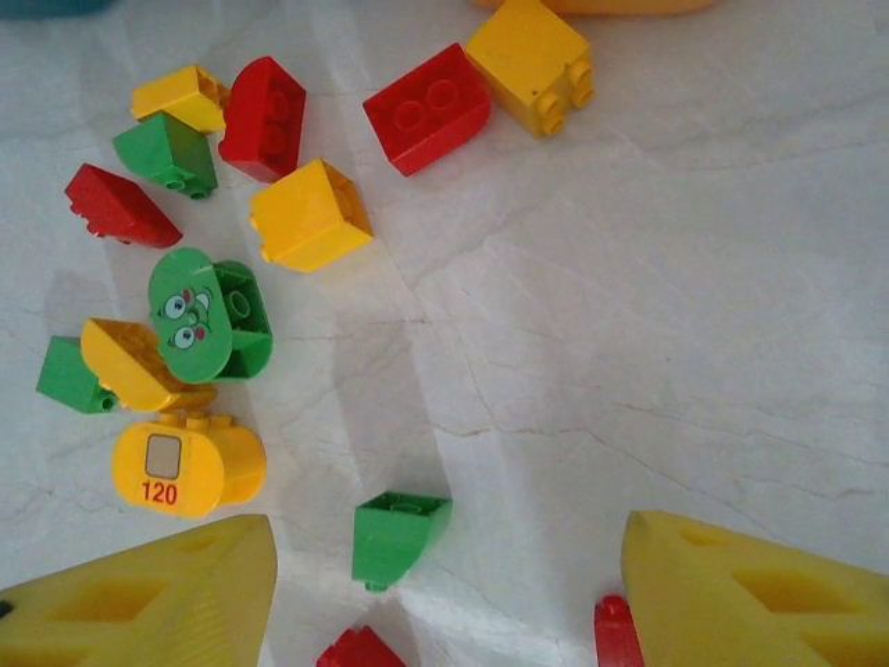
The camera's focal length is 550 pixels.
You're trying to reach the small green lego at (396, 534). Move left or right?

left

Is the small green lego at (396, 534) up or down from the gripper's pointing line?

down

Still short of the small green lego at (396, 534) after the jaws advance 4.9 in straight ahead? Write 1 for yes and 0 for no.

0

